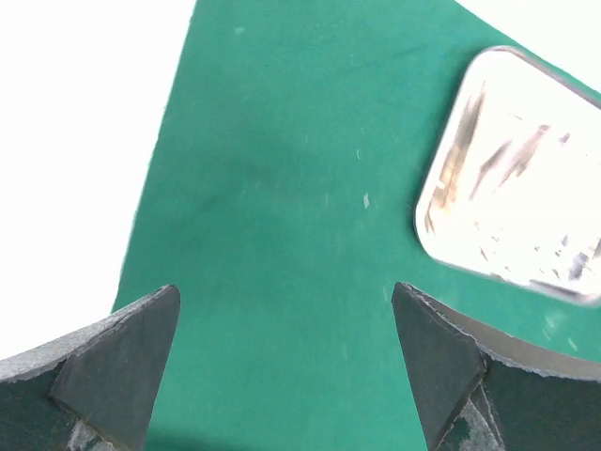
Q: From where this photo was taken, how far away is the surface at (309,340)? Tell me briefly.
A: Roughly 26.8 centimeters.
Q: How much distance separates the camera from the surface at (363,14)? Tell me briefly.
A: Roughly 23.5 centimeters from the viewpoint.
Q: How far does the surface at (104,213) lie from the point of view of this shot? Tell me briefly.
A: About 21.2 centimeters from the camera.
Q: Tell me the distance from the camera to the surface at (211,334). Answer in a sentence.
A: I'd say 24.5 centimeters.
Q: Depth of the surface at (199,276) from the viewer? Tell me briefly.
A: Estimated at 23.5 centimeters.
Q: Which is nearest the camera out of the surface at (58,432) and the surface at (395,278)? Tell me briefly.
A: The surface at (58,432), I think.
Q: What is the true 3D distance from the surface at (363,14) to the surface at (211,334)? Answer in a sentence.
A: I'd say 23.3 centimeters.
